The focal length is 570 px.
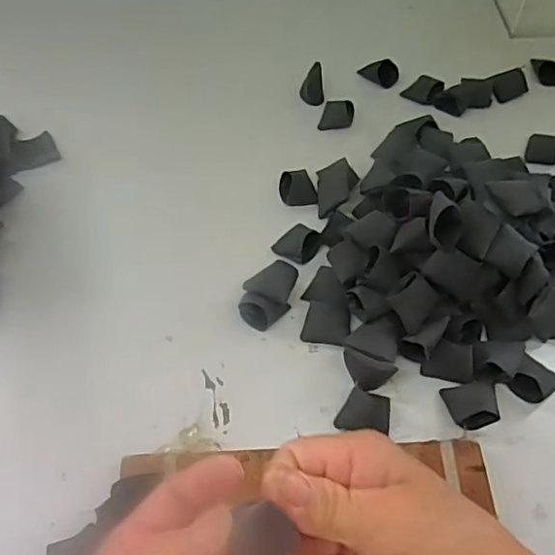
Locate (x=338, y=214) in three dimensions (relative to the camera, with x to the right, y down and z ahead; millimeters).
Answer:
(60, -62, 556)

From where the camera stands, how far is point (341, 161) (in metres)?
0.59

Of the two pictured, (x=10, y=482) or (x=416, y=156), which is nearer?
(x=10, y=482)

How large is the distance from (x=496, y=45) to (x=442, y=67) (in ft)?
0.30

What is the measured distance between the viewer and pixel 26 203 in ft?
1.89

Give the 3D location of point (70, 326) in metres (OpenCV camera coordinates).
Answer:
(-0.184, 0.043, 0.501)

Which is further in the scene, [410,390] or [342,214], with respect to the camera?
[342,214]

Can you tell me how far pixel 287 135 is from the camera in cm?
64.1

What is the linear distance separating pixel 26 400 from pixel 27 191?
233 mm

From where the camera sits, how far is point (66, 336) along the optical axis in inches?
19.50

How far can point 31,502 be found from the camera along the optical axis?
1.377 ft

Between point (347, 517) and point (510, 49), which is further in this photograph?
point (510, 49)

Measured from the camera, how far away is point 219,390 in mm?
473

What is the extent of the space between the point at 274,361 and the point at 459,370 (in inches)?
6.03

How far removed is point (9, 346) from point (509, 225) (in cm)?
43.9

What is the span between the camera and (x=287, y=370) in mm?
483

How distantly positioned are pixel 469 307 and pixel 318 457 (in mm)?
280

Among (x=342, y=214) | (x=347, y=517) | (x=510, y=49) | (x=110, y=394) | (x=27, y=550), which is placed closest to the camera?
(x=347, y=517)

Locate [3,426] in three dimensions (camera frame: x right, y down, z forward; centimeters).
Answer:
(-22.1, 12.0, 45.3)

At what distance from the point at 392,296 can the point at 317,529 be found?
0.27 m

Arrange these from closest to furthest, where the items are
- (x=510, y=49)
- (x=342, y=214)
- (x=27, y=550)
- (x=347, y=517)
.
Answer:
(x=347, y=517)
(x=27, y=550)
(x=342, y=214)
(x=510, y=49)

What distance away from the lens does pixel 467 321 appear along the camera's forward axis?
0.48 meters

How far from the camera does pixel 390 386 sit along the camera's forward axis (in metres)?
0.47
